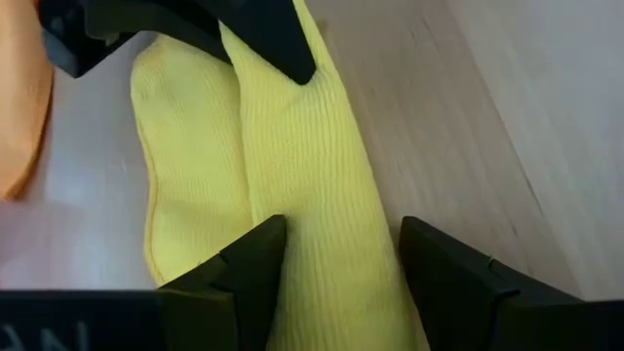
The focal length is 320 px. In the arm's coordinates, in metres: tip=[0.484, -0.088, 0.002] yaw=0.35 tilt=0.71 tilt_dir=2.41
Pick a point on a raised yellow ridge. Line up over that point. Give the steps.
Raised yellow ridge: at (331, 195)
Where the gripper would land: (344, 233)
Gap right in the image ≈ 0.000 m
Gap up in the image ≈ 0.012 m
Image right, in the arm's axes = (cos(yaw), sin(yaw)) = (cos(0.35), sin(0.35)) = (0.939, 0.343)
Image up, in the arm's axes = (-sin(yaw), cos(yaw)) = (-0.343, 0.939)
Move = gap right * image right + gap up * image up = 0.000 * (0.939, 0.343) + 0.012 * (-0.343, 0.939) = (-0.004, 0.011) m
Goal = tip + move = (0.484, -0.088) + (-0.004, 0.011) = (0.480, -0.077) m
Length of the move = sqrt((-0.004)^2 + 0.011^2) = 0.012 m
Lined up to begin with (within 0.02 m)? 0.012 < 0.02, so yes
